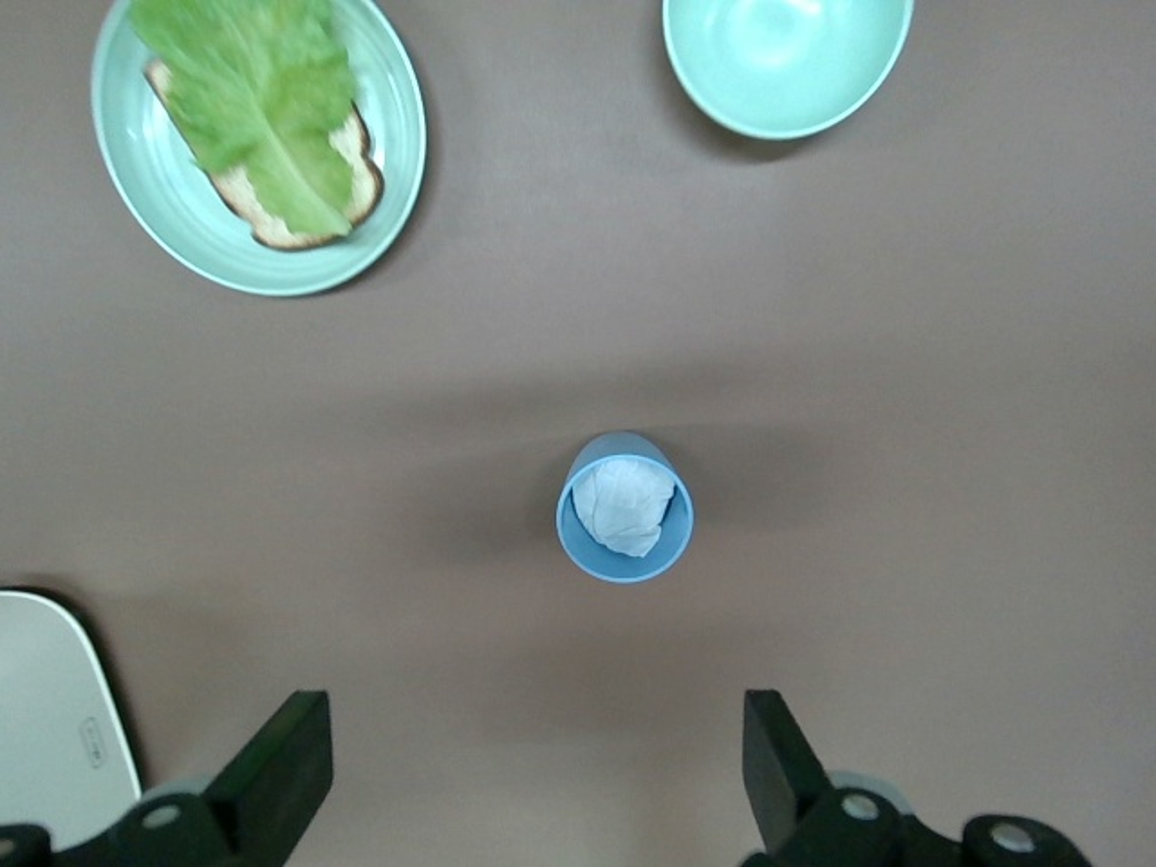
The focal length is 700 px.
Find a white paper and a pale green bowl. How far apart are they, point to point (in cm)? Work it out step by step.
White paper: at (624, 495), depth ≈ 43.5 cm
Pale green bowl: at (777, 67), depth ≈ 42.0 cm
Offset in the image plane ≈ 27.6 cm
Depth offset = 43.5 - 42.0 = 1.5 cm
Distance = √(offset in the image plane² + depth offset²) = √(27.6² + 1.5²) = 27.6 cm
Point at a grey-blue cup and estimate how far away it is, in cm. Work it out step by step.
Location: (616, 568)
Edge pixels: (566, 480), (687, 541)
Size in the image = √((687 - 566)² + (541 - 480)²) = 136 px
Actual size ≈ 8.3 cm
Depth = focal length · actual size / size in the image = 700 · 8.3 / 136 = 42.7 cm
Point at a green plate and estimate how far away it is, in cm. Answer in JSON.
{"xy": [163, 188], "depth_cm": 43.9}
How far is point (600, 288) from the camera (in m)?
0.468
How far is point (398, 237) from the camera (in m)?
0.459
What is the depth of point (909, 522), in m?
0.511
